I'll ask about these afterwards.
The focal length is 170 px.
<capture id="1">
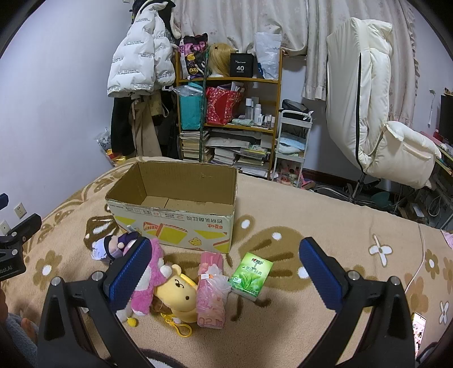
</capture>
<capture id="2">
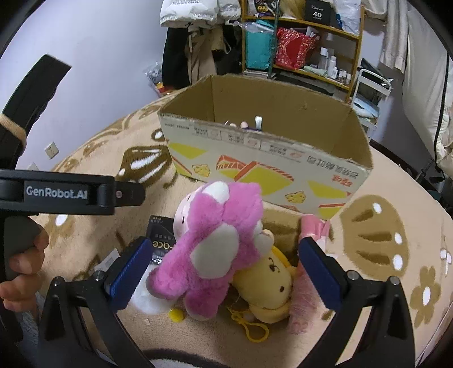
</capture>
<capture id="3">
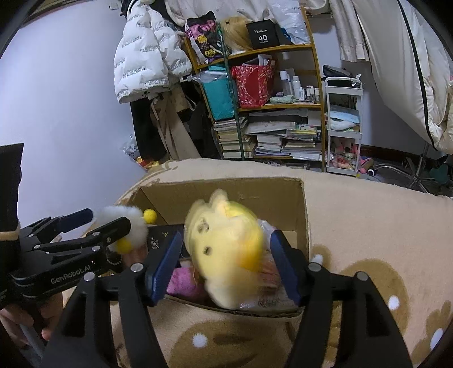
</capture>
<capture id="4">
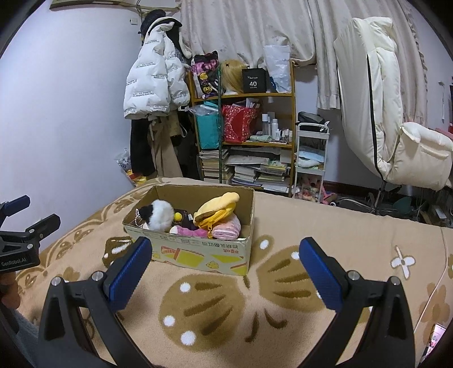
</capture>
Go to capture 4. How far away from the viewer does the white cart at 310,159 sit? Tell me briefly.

I'd say 98.6 cm.

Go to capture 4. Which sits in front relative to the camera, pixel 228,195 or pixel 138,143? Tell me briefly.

Pixel 228,195 is the nearer one.

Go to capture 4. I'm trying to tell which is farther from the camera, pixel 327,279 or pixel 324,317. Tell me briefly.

Pixel 324,317 is deeper.

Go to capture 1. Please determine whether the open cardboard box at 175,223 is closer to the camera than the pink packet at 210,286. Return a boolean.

False

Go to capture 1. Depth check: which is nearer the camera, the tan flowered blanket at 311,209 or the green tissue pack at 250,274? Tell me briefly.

The green tissue pack is closer.

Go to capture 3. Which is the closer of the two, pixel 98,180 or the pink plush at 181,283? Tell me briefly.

The pink plush at 181,283 is closest.

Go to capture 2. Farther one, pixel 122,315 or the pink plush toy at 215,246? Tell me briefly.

Pixel 122,315, it's more distant.

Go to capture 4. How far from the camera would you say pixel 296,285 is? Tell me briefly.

Roughly 26.8 cm.

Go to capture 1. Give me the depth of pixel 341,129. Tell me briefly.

Roughly 63.4 cm.

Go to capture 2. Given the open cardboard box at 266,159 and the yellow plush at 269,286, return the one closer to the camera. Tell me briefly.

Going with the yellow plush.

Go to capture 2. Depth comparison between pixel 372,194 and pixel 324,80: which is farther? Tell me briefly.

My answer is pixel 324,80.

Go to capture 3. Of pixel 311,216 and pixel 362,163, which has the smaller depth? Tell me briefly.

Looks like pixel 311,216.

